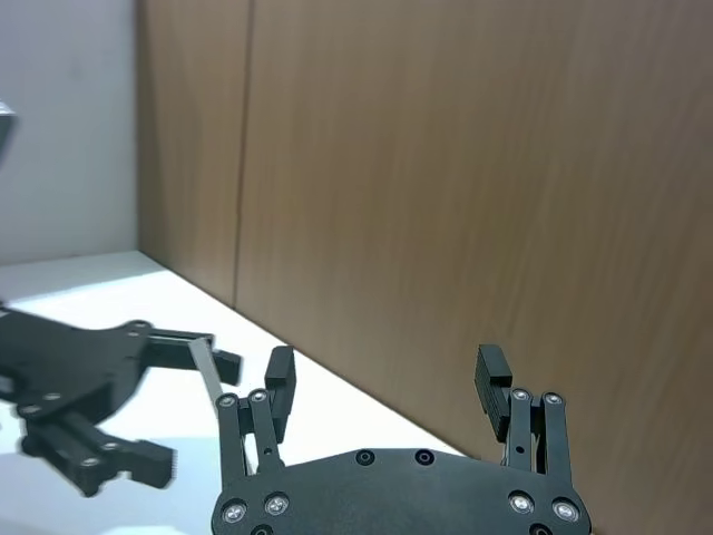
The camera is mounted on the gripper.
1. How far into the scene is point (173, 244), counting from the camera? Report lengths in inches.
29.9
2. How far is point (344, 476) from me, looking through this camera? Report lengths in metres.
0.112
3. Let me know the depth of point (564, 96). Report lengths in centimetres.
30.9
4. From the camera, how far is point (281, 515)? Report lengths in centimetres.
10.4
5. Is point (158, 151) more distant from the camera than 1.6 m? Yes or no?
no
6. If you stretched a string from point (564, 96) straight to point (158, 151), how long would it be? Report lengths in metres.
0.633
